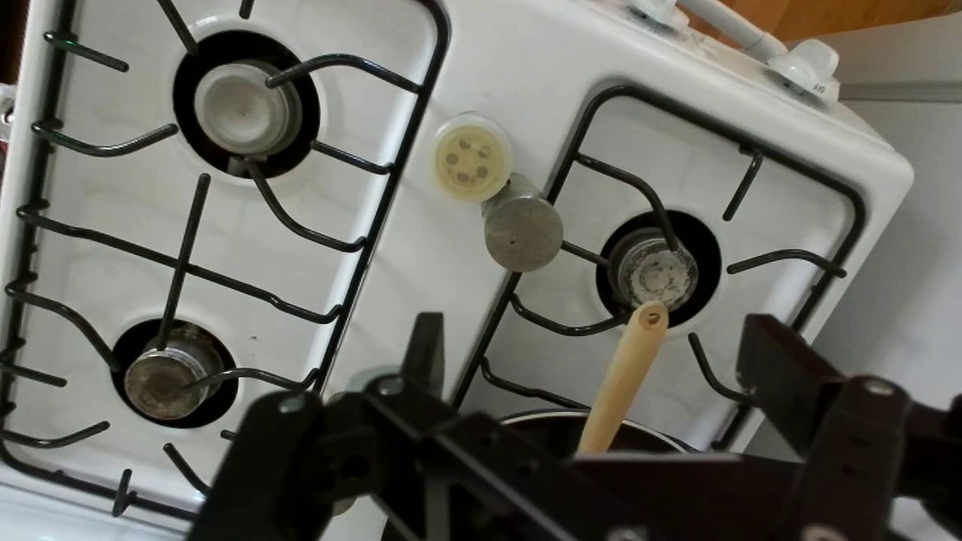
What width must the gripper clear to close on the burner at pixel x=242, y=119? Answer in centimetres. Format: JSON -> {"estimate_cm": 9.9}
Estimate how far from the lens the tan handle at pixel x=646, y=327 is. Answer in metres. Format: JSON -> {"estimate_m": 0.301}
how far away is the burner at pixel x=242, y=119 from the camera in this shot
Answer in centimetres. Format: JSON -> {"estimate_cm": 37.9}
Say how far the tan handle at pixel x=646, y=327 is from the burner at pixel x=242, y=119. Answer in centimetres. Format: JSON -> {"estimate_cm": 29.9}
